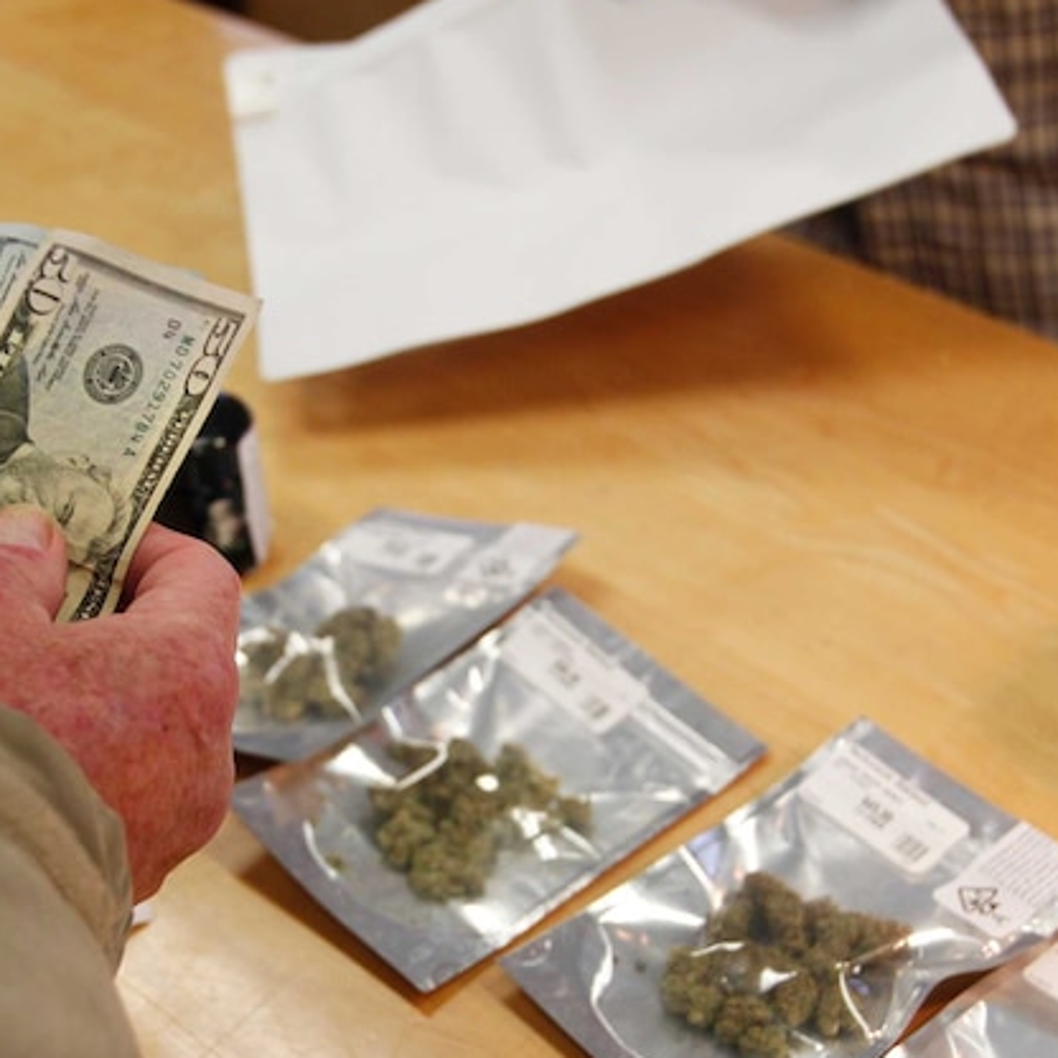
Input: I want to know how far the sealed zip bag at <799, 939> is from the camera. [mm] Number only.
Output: 687
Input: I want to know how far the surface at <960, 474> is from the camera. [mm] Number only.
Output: 858
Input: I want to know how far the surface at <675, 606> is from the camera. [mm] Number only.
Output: 820
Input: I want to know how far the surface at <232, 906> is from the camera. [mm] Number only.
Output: 733
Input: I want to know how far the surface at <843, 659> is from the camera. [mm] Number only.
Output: 792
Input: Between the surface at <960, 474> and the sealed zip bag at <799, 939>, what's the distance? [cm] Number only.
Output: 24.3
